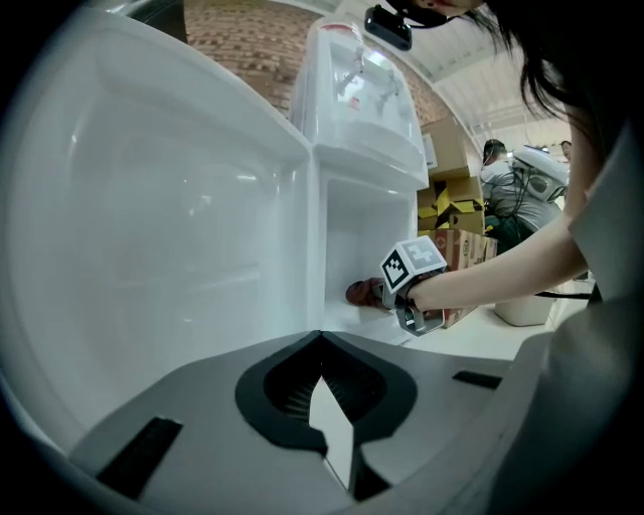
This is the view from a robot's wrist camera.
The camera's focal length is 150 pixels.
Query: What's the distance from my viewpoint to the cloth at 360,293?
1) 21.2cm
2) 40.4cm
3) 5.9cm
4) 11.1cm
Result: 2
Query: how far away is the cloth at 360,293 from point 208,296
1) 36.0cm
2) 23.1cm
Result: 1
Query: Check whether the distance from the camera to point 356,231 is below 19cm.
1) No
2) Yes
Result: 1
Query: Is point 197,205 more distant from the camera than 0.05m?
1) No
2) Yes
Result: 2
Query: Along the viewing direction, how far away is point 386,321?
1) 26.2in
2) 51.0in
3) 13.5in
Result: 3
